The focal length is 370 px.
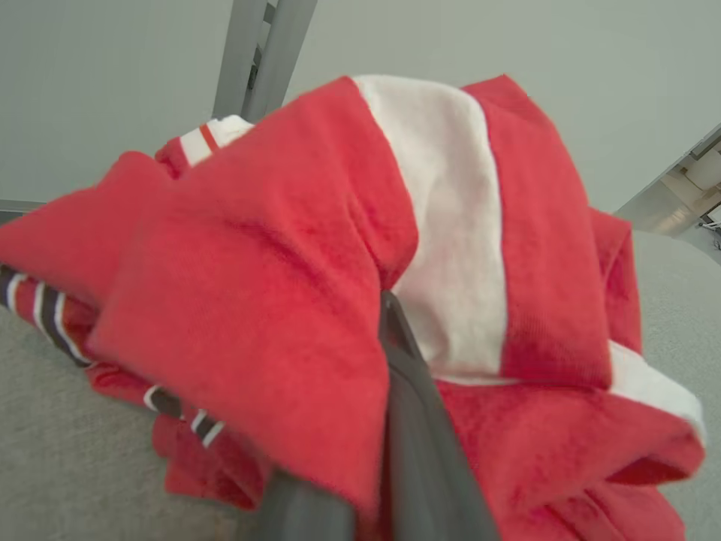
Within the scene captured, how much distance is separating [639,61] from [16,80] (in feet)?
2.801

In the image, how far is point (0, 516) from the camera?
0.110 meters

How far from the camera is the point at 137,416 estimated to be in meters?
0.131

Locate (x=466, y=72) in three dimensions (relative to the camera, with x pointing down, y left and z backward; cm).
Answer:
(-27.8, -14.9, -51.1)

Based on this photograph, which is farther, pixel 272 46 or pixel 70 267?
pixel 272 46

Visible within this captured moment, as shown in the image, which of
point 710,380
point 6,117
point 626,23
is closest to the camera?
point 710,380

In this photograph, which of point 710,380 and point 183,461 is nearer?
point 183,461

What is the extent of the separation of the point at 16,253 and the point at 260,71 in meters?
0.400

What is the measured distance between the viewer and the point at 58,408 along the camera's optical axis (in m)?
0.129

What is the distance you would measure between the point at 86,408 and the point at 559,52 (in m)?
0.673

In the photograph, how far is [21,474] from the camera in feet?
0.382

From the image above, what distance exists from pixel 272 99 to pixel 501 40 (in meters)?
0.317

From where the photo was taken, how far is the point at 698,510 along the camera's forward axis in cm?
20.1

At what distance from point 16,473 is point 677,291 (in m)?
0.578

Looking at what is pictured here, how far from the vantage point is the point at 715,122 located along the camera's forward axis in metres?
0.795

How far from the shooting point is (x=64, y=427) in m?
0.126

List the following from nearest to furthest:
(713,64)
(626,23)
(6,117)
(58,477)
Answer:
1. (58,477)
2. (6,117)
3. (626,23)
4. (713,64)

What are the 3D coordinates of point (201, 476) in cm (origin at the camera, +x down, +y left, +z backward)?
(6.2, 4.8, -10.9)

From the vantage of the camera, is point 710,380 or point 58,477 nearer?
point 58,477

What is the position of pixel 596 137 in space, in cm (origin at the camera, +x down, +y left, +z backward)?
(-25.9, -45.9, -70.5)

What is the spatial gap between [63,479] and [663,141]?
3.541 feet

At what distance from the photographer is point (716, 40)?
1.966 feet

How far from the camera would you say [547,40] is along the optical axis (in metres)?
0.510
